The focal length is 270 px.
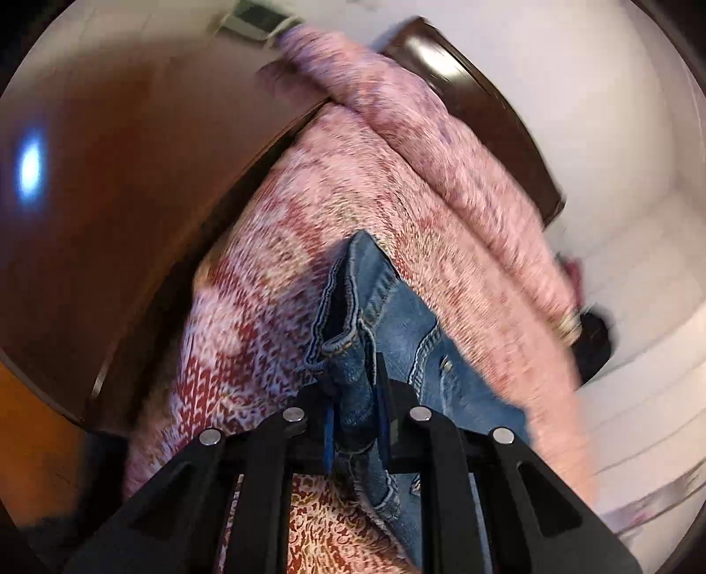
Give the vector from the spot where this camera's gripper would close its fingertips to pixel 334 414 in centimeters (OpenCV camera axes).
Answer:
(-0.6, 0.6, -4.2)

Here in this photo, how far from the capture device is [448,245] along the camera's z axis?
43.9 centimetres

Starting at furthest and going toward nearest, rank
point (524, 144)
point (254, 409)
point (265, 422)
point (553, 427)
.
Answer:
point (524, 144) → point (553, 427) → point (254, 409) → point (265, 422)

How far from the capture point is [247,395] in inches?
4.29

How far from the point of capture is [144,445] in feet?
0.264

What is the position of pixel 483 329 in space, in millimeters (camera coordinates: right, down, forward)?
(187, 46, 355)

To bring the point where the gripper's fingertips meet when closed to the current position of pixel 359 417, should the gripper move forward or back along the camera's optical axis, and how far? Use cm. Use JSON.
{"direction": "back", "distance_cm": 4.1}

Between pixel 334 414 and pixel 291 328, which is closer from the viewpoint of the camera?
pixel 334 414

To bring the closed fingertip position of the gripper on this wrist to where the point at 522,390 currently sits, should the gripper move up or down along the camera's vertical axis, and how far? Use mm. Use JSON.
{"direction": "down", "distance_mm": 119}

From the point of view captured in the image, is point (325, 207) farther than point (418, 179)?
No

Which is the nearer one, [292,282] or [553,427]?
[292,282]

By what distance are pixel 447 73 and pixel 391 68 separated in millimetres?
685

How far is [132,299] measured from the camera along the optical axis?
91 mm

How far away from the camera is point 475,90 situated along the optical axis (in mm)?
1155

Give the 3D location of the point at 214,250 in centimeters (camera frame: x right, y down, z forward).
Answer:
(-8.5, -2.9, 15.0)

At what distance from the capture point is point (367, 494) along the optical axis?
0.099m

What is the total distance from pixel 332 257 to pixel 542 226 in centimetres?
226.1

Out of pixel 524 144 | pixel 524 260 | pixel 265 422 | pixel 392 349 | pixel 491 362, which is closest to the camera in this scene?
pixel 265 422

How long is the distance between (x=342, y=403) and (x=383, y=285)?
3.92 inches

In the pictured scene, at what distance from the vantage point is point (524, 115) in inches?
48.77

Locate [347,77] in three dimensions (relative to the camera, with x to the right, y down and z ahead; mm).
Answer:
(-12, -493, 461)

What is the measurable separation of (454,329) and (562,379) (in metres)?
0.901

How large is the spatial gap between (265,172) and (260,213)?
73 mm

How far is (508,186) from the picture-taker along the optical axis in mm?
1212

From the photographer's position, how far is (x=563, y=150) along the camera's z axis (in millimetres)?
1352

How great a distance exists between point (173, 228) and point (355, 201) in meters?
0.186

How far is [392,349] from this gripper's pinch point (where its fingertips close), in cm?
3.2
